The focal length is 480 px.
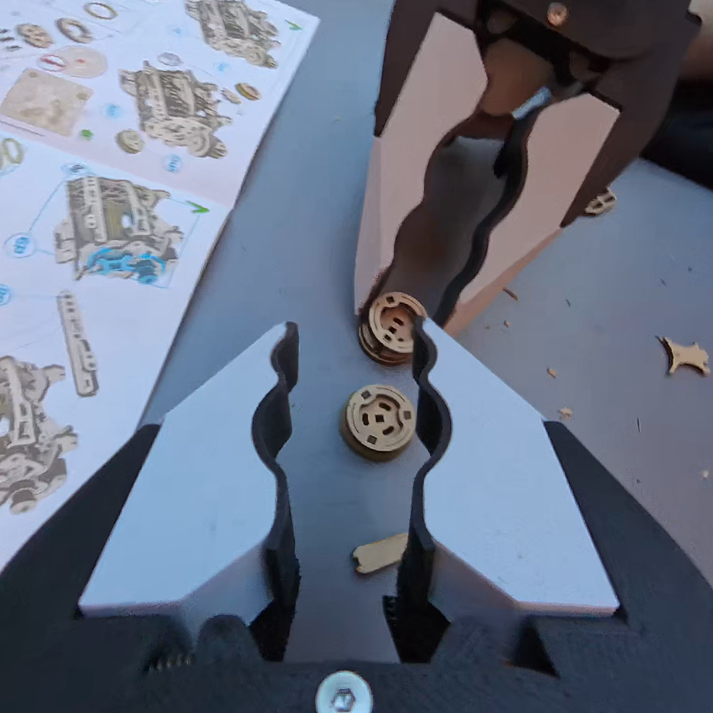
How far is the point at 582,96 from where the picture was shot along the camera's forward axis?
161mm

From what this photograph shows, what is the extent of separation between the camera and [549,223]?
0.17m

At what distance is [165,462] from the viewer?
85 millimetres

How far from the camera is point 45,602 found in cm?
6.3

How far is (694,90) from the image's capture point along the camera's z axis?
1.015 ft

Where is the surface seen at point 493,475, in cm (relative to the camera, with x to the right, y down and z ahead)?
(2.4, 2.0, 8.1)

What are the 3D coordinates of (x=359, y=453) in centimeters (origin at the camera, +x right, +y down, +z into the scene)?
(0.1, 3.6, 17.4)

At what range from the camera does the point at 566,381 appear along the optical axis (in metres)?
0.21

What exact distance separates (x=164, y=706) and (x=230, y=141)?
0.22 meters

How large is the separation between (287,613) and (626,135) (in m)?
0.19

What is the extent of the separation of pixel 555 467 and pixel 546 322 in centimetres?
15.5

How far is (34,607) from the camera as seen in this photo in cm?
6.3

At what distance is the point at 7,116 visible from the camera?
0.20 metres

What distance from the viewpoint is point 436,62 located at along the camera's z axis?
15.9cm

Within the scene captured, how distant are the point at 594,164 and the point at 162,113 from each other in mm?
180

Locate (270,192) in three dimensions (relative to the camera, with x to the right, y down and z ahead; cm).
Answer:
(-3.8, -7.3, 21.8)

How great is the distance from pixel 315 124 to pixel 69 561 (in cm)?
22.9
